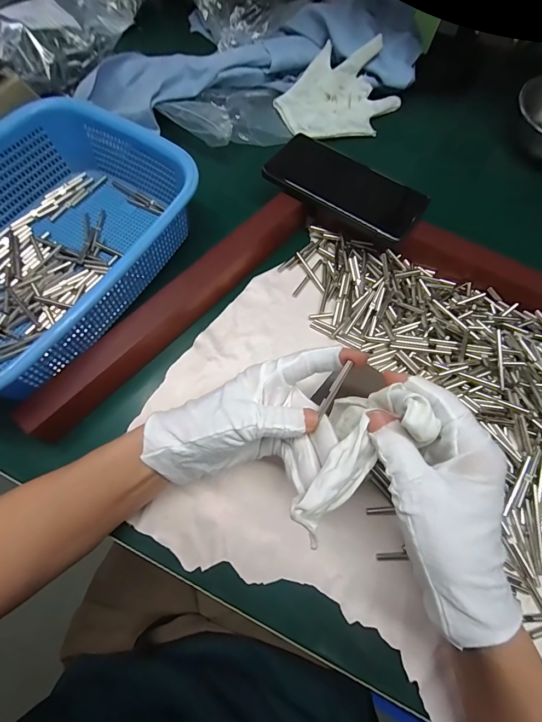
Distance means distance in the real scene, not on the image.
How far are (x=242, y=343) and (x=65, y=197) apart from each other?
26.9cm

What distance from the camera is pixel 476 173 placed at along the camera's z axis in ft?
1.672

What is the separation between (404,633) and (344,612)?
4.4 cm

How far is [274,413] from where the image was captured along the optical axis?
8.42 inches

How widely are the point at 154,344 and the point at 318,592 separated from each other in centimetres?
23.9

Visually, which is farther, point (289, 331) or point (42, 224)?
point (42, 224)

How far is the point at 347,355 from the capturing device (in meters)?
0.218

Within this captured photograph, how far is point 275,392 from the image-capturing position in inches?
9.00

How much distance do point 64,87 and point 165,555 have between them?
530mm

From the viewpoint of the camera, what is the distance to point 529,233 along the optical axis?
50.6 cm

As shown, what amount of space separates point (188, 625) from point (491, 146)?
0.738m

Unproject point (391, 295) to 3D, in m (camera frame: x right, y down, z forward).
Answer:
(0.118, -0.064, 0.326)

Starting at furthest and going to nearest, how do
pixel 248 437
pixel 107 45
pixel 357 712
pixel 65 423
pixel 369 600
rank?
1. pixel 107 45
2. pixel 357 712
3. pixel 65 423
4. pixel 369 600
5. pixel 248 437

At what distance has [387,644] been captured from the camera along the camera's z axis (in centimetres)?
23.6

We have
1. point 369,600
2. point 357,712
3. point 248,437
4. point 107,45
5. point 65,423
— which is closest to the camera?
point 248,437

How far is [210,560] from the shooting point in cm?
25.3

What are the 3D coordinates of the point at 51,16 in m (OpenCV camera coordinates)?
(-0.249, -0.392, 0.380)

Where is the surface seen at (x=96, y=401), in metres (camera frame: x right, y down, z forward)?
(-0.152, 0.035, 0.292)

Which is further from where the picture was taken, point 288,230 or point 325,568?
point 288,230

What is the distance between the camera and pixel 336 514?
10.52 inches

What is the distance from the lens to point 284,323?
0.331 m

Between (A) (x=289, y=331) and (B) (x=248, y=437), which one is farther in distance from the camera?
(A) (x=289, y=331)

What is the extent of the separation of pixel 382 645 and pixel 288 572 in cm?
7.9
